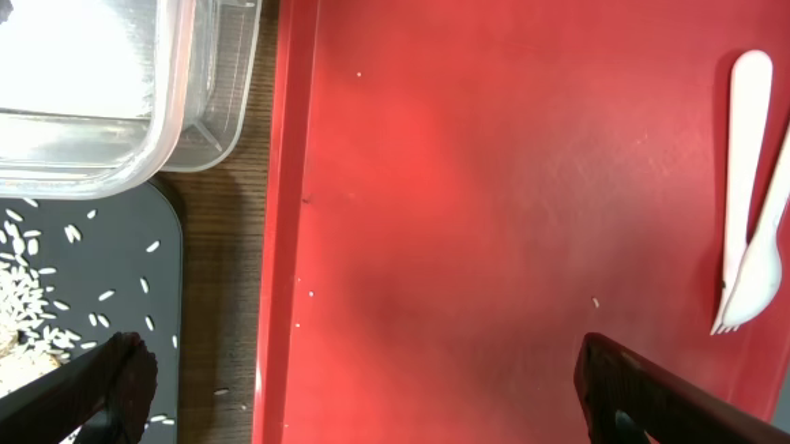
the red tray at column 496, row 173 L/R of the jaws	Right
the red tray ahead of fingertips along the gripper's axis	12.8 cm
